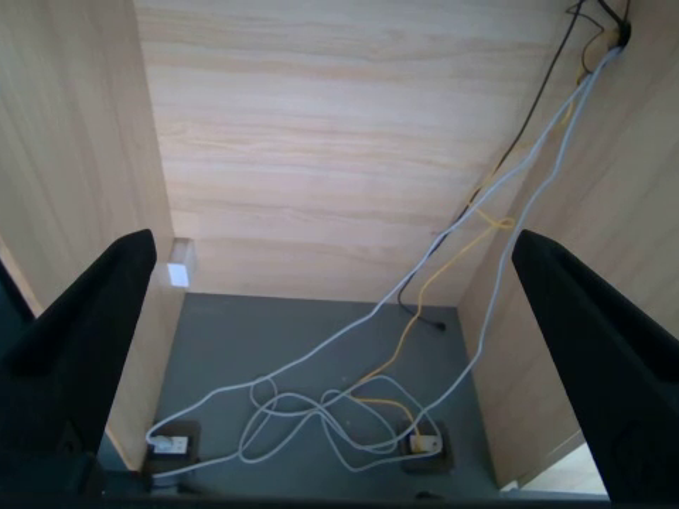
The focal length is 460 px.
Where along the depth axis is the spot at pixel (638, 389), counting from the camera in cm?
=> 8.7 centimeters or so.
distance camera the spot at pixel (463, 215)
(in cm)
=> I'd estimate 105.7 centimeters.
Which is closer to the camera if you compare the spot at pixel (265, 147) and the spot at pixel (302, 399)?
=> I'd say the spot at pixel (265, 147).
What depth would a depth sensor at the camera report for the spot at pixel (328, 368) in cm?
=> Somewhere near 112.6 centimeters.
